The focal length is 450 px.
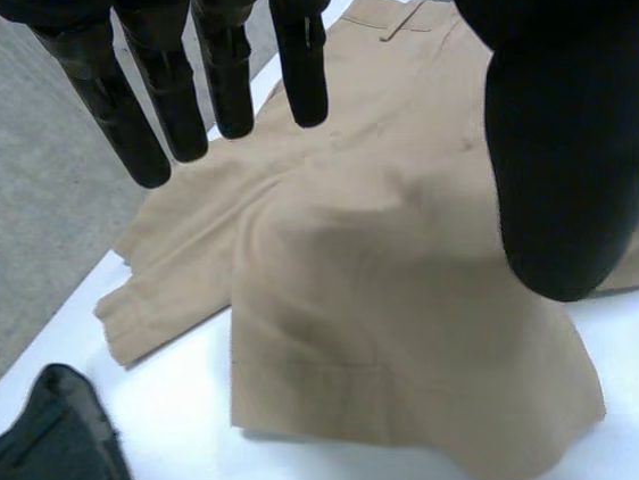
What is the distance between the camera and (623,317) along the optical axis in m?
0.171

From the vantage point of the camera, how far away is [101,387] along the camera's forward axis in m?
0.356

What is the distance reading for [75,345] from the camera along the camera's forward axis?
1.486 ft

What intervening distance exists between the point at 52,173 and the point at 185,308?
1.127 feet

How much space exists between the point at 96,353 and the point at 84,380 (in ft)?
0.153

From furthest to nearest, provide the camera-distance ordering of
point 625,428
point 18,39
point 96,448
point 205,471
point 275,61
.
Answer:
point 275,61
point 18,39
point 96,448
point 205,471
point 625,428

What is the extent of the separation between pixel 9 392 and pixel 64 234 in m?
0.198

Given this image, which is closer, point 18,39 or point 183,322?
point 183,322

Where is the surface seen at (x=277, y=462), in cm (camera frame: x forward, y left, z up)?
(21.5, 2.0, -11.0)

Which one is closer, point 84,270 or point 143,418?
point 143,418

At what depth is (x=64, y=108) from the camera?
55.4cm

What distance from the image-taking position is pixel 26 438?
0.325 meters

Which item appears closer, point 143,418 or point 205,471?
point 205,471

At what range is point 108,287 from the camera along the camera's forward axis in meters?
0.520

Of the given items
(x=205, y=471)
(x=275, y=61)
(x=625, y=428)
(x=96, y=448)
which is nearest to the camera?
(x=625, y=428)

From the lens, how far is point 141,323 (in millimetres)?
350

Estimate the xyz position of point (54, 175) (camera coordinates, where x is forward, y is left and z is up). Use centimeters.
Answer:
(55.2, 33.5, 8.1)

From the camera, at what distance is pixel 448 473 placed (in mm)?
169

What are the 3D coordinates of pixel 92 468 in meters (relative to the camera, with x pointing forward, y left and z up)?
(0.262, 0.139, -0.139)

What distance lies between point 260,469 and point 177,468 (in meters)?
0.063

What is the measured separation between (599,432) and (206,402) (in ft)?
0.684

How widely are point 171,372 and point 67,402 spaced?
0.101 metres

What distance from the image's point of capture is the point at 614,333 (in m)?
0.169
